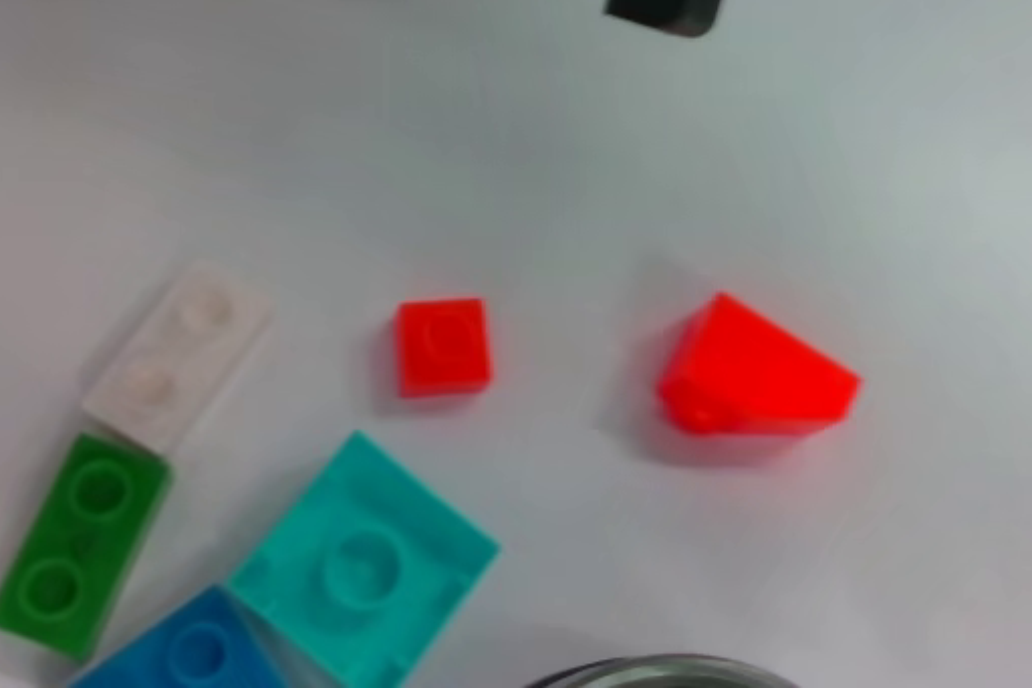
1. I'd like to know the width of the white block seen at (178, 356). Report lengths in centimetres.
roughly 1.8 centimetres
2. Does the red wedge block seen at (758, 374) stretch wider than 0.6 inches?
yes
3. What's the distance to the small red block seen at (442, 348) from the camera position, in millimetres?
roughly 222 millimetres
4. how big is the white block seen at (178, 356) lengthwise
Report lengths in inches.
roughly 1.2 inches
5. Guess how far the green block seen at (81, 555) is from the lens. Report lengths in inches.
roughly 7.7 inches
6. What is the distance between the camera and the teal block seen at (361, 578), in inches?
roughly 8.1 inches
